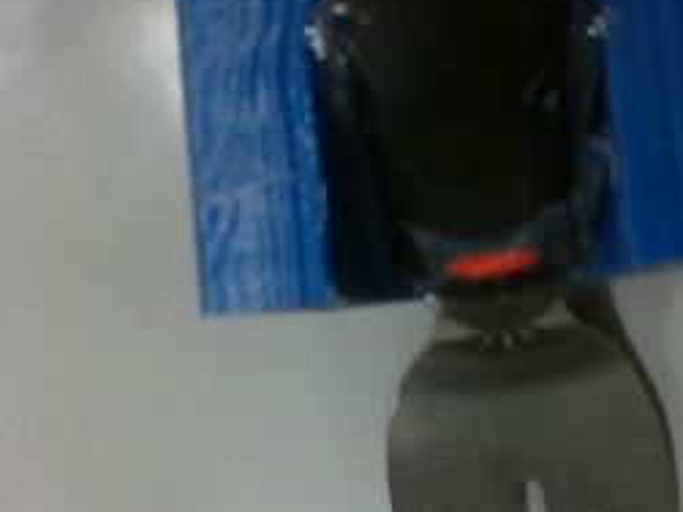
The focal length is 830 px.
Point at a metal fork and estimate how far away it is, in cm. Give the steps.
Pixel: (518, 396)
Opposite edges: (391, 463), (671, 445)
Apparent size = sqrt((671 - 391)^2 + (463 - 445)^2) = 281 px
True size: about 4.2 cm
Depth = focal length * true size / apparent size = 830 * 4.2 / 281 = 12.4 cm
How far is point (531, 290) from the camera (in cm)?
9.0
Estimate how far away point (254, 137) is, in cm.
7.3
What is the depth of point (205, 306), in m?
0.074
